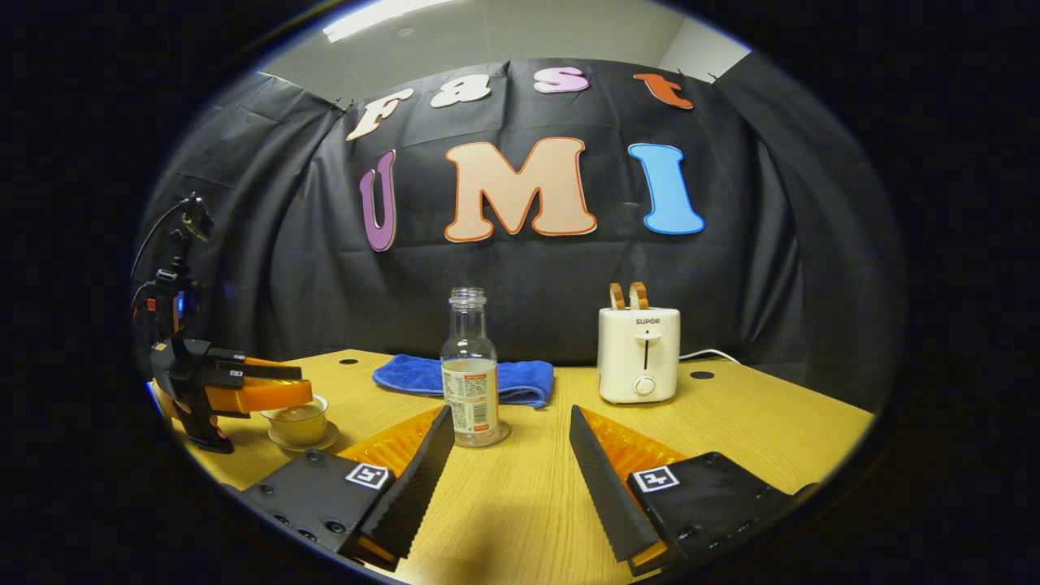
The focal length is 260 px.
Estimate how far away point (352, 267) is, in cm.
72.9
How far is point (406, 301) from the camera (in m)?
0.694
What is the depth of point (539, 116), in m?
0.593
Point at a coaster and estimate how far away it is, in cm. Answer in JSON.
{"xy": [498, 434], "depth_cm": 27.5}
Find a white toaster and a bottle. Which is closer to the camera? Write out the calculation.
White toaster: pixel (639, 353), depth ≈ 34.5 cm
Bottle: pixel (470, 382), depth ≈ 24.3 cm
Comparison: 24.3 < 34.5
Answer: bottle
